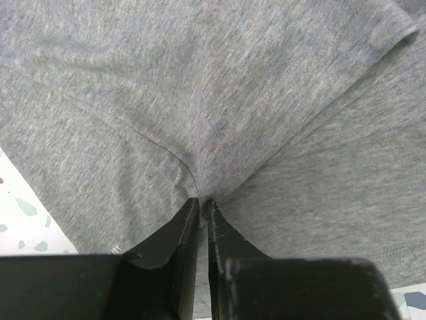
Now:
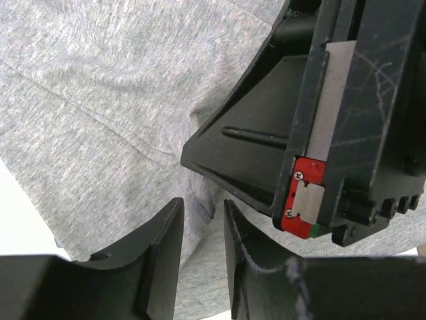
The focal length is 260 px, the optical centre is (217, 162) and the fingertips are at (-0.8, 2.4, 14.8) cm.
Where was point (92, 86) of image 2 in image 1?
[71, 69]
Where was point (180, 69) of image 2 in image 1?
[153, 40]
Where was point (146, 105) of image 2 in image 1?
[131, 85]
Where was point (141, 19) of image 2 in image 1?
out of view
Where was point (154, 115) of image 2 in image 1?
[139, 96]
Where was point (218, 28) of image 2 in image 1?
out of view
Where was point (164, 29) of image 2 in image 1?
out of view
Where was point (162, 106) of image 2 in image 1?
[147, 86]
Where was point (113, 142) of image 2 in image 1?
[102, 132]
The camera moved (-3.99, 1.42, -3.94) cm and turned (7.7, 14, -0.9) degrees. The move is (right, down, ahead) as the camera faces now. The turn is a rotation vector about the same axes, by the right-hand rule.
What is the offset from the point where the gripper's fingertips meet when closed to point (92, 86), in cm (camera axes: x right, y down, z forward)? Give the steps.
Match in image 1: (71, 69)
Lens distortion: small
With the camera's turn undone = (71, 69) rotated by (-7.7, -14, 0.9) degrees = (-17, 90)
Parallax in x = -17 − 92 = -109 px
Pixels from centre = -17 − 217 = -234 px
Depth = (focal length × move right − pixels from centre × move ahead) / parallax = (260 × (-3.99) − (-234) × (-3.94)) / (-109) = (-1037.4 − 921.96) / (-109) = -1959.36 / (-109) = 18.0 cm
Right of the camera = (x − centre x) × depth / focal length = (92 − 217) × 18.0 / 260 = -8.7 cm
Down from the camera = (y − centre y) × depth / focal length = (86 − 162) × 18.0 / 260 = -5.3 cm
From the fingertips = (right, down, depth) − fingertips = (-8.7, -5.3, 18.0) − (-0.8, 2.4, 14.8) = (-7.9, -7.7, 3.2) cm
Is that point where the fingertips would close? no
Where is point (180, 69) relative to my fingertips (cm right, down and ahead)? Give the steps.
Match in image 1: (153, 40)
Lens distortion: small
With the camera's turn undone = (153, 40) rotated by (-7.7, -14, 0.9) degrees = (87, 70)
Parallax in x = 87 − 180 = -93 px
Pixels from centre = 87 − 217 = -130 px
Depth = (focal length × move right − pixels from centre × move ahead) / parallax = (260 × (-3.99) − (-130) × (-3.94)) / (-93) = (-1037.4 − 512.2) / (-93) = -1549.6 / (-93) = 16.7 cm
Right of the camera = (x − centre x) × depth / focal length = (180 − 217) × 16.7 / 260 = -2.4 cm
Down from the camera = (y − centre y) × depth / focal length = (69 − 162) × 16.7 / 260 = -6.0 cm
From the fingertips = (right, down, depth) − fingertips = (-2.4, -6.0, 16.7) − (-0.8, 2.4, 14.8) = (-1.6, -8.4, 1.9) cm
Is that point where the fingertips would close? no
